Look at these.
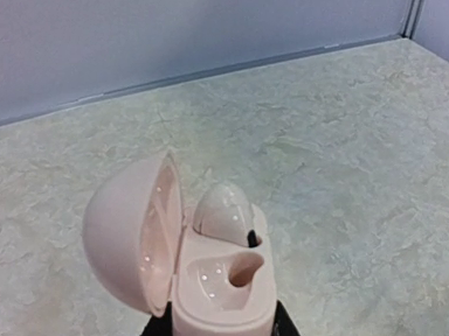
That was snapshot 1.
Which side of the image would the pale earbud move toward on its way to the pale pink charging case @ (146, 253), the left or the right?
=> left
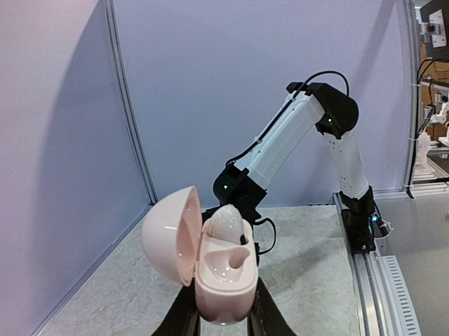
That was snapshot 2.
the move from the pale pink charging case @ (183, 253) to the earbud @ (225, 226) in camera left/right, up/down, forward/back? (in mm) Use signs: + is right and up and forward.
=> (13, 5, 16)
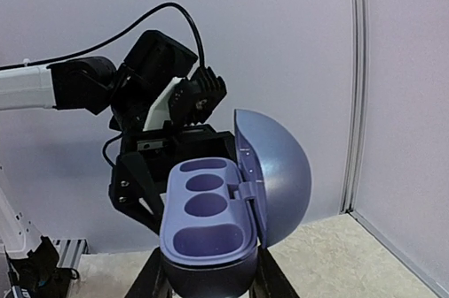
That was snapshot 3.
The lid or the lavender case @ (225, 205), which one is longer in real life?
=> lavender case
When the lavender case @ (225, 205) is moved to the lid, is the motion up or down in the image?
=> up
